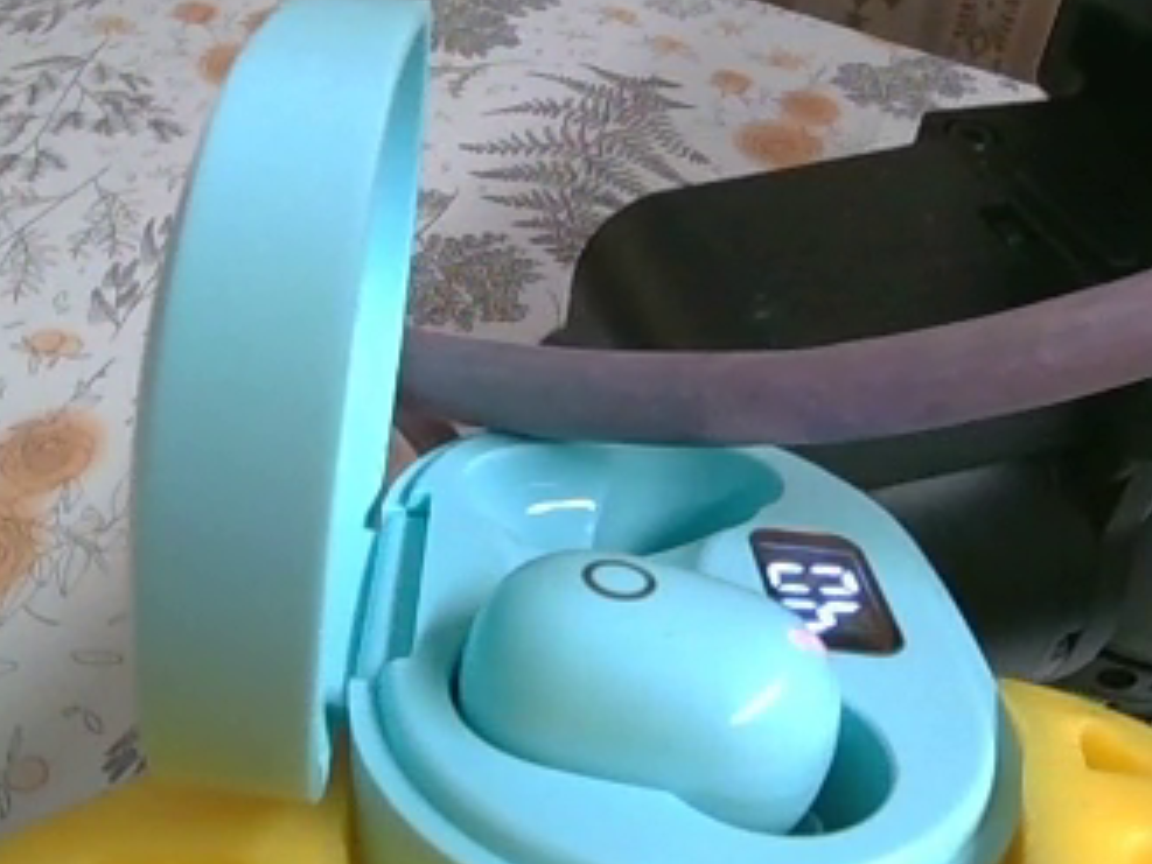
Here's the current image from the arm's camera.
Any idea how wide the earbud is in millimeters? Answer in a sentence.

A grasp on the earbud requires a jaw opening of about 12 mm.

Please report the distance between the lens and the lid. [millimeters] Answer in a sentence.

The lid lies at roughly 68 mm from the camera.

Along its longest axis, how long is the earbud in millimeters? Answer in a sentence.

Physically, the earbud is about 21 mm in length.

how far away is the lid near (271, 369) from the earbud near (635, 669)
[millimeters] Answer in a sentence.

A straight line from the earbud near (635, 669) to the lid near (271, 369) would be 24 mm long.

